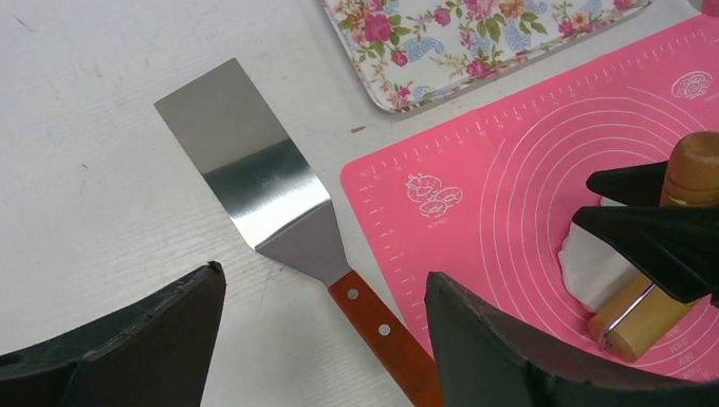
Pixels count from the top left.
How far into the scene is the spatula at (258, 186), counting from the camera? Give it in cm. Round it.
About 34 cm.
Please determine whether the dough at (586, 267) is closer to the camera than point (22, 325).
No.
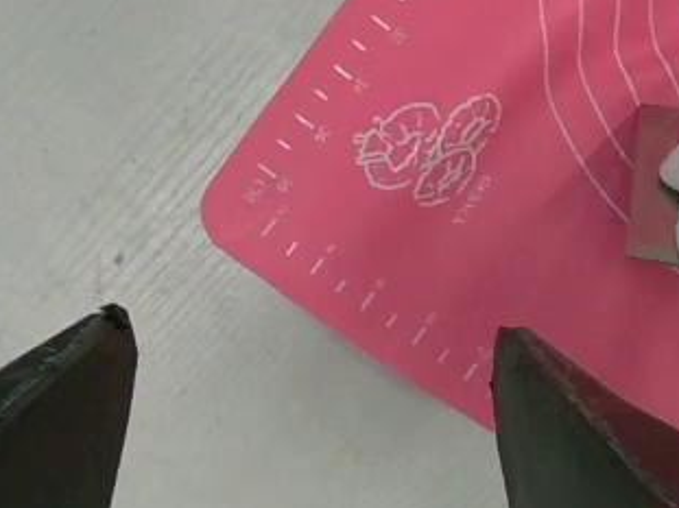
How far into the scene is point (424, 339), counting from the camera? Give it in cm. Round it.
About 30 cm.
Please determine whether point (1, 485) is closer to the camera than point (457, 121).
Yes.
